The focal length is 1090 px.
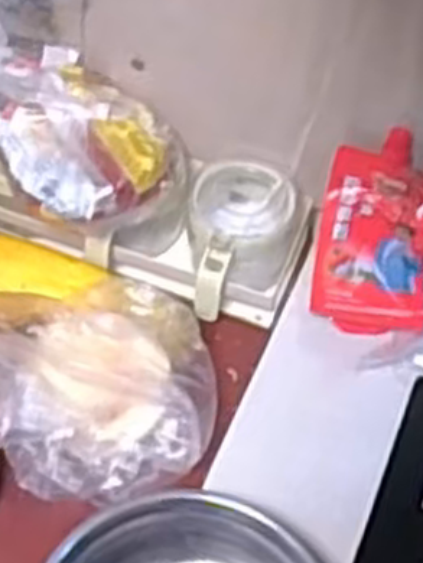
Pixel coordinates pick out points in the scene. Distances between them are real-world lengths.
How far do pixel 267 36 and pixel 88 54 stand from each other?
155mm

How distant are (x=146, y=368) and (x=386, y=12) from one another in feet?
0.97

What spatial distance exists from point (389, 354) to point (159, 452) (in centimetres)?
19.5

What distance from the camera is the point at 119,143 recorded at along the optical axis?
2.626 ft

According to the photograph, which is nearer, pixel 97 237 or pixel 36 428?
pixel 36 428

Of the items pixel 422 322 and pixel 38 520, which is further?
pixel 422 322

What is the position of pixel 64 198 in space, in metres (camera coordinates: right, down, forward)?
(-0.106, -0.060, 0.779)

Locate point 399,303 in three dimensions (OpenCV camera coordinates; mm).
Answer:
(142, 16, 850)

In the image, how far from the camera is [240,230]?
0.84 meters

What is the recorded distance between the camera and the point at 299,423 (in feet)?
2.72

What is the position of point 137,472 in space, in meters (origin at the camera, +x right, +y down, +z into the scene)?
(-0.053, 0.135, 0.784)

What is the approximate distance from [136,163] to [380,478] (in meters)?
0.28

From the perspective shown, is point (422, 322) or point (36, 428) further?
point (422, 322)

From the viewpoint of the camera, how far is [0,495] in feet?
2.52

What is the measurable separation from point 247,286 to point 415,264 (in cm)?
12.8

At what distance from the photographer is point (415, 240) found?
82.2 centimetres

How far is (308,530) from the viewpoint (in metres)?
0.78

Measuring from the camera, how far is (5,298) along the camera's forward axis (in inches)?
29.89

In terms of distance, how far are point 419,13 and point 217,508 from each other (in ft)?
1.13

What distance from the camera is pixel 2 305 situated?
75.4cm

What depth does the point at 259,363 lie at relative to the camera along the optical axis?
858mm
